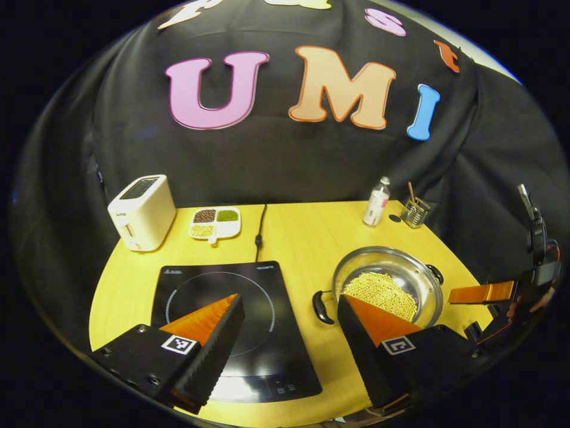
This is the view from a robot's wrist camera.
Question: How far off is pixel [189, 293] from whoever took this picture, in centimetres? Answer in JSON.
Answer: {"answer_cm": 28.8}

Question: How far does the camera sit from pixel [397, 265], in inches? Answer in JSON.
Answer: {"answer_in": 15.0}

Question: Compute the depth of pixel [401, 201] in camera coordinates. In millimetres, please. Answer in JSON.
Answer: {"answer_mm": 756}

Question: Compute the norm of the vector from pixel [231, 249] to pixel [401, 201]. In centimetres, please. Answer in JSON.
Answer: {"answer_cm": 75.2}

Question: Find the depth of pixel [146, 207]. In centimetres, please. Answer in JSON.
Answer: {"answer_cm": 37.8}

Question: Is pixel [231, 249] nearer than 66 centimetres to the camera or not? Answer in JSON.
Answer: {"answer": true}

